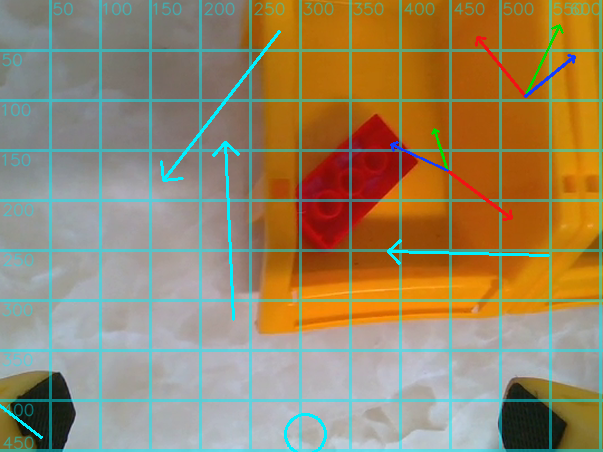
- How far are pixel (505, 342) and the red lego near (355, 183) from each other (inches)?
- 5 inches
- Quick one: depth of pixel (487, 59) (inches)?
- 8 inches
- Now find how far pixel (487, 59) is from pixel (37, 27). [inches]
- 9 inches
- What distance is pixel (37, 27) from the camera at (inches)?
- 8 inches
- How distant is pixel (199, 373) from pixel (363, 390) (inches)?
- 3 inches
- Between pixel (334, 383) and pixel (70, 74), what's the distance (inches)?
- 8 inches
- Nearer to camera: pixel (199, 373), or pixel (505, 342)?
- pixel (199, 373)
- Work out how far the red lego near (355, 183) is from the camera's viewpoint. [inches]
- 8 inches
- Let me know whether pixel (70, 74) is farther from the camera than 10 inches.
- no
